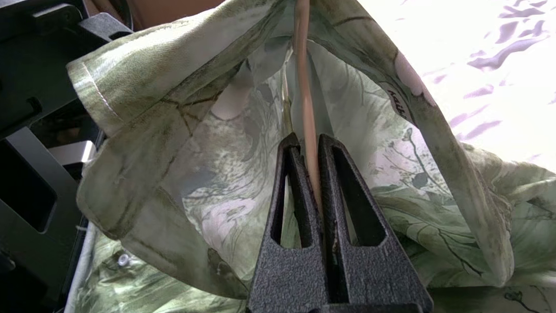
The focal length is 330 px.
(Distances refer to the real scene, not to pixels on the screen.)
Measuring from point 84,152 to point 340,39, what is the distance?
53.2 centimetres

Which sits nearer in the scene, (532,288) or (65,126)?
(532,288)

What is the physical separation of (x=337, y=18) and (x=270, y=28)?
0.026 m

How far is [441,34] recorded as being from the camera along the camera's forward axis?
1.585 ft

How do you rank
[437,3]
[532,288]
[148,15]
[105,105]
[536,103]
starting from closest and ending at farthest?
[105,105], [532,288], [536,103], [437,3], [148,15]

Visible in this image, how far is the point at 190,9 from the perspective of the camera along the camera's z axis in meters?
1.437

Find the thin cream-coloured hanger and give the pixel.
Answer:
(305, 75)

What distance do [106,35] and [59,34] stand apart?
0.021m

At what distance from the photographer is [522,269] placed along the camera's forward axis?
8.40 inches

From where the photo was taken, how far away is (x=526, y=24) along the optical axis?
0.444 m

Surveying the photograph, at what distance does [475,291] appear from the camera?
0.226m

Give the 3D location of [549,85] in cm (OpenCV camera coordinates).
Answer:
(30.3, -7.9, 35.3)

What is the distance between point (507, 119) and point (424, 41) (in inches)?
7.86

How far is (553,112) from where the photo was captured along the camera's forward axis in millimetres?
325

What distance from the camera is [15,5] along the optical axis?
0.136m

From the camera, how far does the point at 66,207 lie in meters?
0.439

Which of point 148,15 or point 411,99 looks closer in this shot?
point 411,99

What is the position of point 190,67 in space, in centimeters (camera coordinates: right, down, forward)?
(-3.1, -3.1, 11.6)
